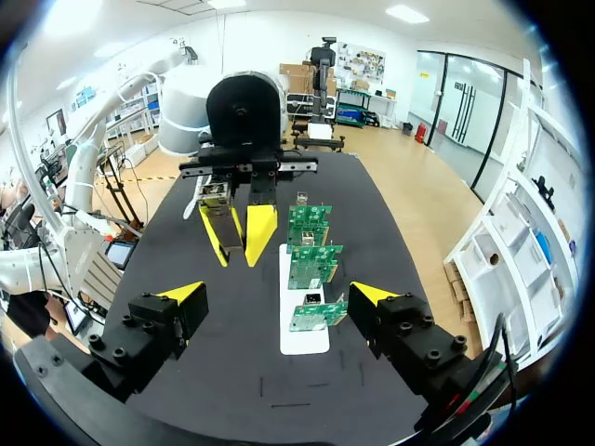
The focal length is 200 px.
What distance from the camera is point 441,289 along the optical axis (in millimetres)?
1063

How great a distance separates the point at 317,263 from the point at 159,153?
3257 millimetres

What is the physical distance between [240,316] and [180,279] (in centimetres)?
14.7

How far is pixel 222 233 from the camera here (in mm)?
105

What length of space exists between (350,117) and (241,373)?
428.0 centimetres

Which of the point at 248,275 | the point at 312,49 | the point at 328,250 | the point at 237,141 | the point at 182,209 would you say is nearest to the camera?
the point at 237,141

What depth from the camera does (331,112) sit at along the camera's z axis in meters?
3.242

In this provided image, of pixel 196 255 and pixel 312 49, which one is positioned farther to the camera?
pixel 312 49

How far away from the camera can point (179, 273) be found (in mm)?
354

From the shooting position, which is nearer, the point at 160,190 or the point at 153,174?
the point at 160,190

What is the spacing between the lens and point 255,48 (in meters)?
2.877

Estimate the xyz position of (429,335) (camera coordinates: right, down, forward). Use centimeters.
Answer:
(5.4, 4.5, 4.8)

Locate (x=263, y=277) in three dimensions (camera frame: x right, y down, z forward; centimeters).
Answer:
(-4.1, 11.7, 36.5)

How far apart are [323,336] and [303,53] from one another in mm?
4454

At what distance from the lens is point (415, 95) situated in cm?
336.0

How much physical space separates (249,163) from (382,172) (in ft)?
8.122

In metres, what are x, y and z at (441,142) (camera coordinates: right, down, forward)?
(3.344, -1.588, 2.991)

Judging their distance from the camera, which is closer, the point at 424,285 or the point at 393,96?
the point at 424,285

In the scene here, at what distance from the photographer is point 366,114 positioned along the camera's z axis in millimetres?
3591

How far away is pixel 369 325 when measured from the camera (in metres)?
0.076

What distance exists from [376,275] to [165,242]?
489mm

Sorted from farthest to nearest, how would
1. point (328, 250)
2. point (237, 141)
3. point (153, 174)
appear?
point (153, 174), point (328, 250), point (237, 141)

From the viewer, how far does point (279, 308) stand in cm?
31.9
